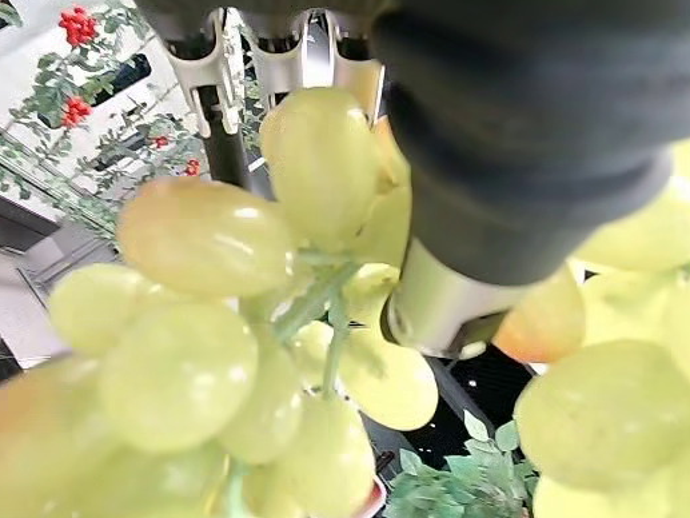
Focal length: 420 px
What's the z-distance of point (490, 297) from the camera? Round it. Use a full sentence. Along the camera's viewing axis, point (490, 297) is 7 cm out.
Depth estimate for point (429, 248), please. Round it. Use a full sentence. The z-distance from the camera to point (429, 248) is 7 cm.
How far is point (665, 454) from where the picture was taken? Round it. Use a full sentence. The z-distance from the camera to point (665, 454) is 8 cm.
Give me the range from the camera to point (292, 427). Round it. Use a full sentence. The depth of point (292, 427) is 9 cm.
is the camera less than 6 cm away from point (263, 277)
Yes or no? no
